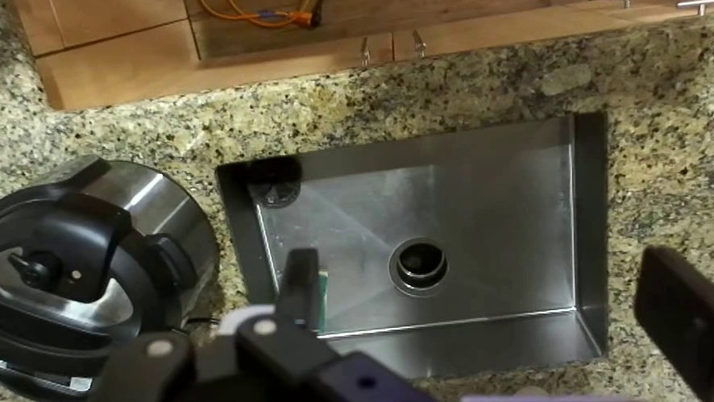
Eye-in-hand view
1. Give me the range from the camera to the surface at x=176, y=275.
roughly 63.6 cm
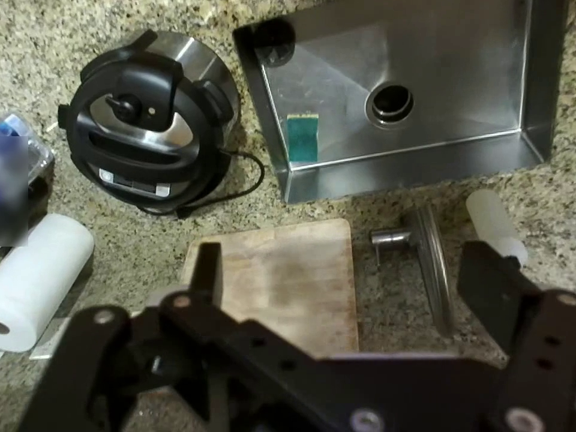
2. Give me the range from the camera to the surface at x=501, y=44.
roughly 88.7 cm
